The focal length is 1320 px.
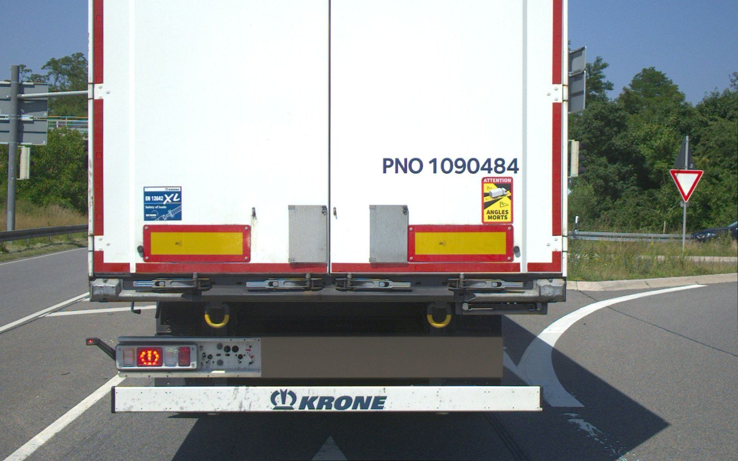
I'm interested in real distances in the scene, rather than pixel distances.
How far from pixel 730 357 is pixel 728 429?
4738mm

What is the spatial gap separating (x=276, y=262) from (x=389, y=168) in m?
0.88

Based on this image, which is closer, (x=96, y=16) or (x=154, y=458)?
(x=96, y=16)

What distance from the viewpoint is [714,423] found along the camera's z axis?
31.1 feet

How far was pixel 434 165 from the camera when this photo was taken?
735cm

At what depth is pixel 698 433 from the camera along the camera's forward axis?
911 centimetres

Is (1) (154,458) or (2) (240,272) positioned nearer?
(2) (240,272)

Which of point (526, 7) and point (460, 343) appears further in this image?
point (460, 343)

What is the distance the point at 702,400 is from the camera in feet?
35.3

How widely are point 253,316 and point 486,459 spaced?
2.01m

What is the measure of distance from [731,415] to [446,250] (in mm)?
3921

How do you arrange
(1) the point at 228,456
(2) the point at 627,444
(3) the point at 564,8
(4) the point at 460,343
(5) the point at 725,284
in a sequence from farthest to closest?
(5) the point at 725,284 > (4) the point at 460,343 > (2) the point at 627,444 > (1) the point at 228,456 > (3) the point at 564,8

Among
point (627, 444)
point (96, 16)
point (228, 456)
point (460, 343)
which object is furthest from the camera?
point (460, 343)

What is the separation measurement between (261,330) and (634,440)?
2.75 metres

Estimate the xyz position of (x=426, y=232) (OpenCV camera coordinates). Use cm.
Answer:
(32, 4, 701)

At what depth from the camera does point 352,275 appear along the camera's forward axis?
6959 mm

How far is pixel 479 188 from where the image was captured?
742 centimetres

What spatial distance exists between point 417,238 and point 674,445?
274 centimetres

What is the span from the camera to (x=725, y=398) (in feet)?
35.6

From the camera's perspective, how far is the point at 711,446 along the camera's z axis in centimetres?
867

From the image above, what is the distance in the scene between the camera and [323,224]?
720 centimetres

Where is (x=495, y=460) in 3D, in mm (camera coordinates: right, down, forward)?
(765, 1384, 7836)

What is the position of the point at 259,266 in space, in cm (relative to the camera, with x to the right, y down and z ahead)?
(-57, 21, 701)
